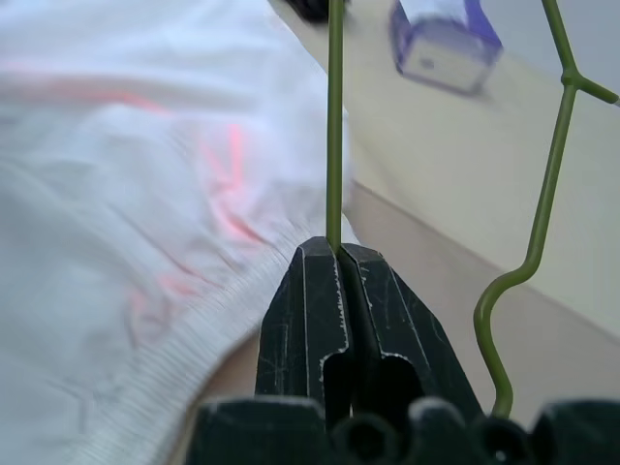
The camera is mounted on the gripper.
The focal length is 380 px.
<question>If I'm looking through this camera, how far away is the spot at pixel <335, 265>?
A. 28.4 cm
B. 7.6 cm
C. 14.7 cm
D. 3.9 cm</question>
<answer>B. 7.6 cm</answer>
<question>What's the depth of the spot at pixel <389, 289> in this frame?
A. 0.7 cm
B. 7.0 cm
C. 1.5 cm
D. 3.2 cm</question>
<answer>B. 7.0 cm</answer>
<question>How far do you reckon the spot at pixel <339, 350> is from the spot at pixel <194, 390>?
A. 7.8 cm
B. 13.8 cm</question>
<answer>B. 13.8 cm</answer>
<question>Distance from camera to the spot at pixel <268, 341>: does it exceed 20 cm?
A. Yes
B. No</question>
<answer>B. No</answer>
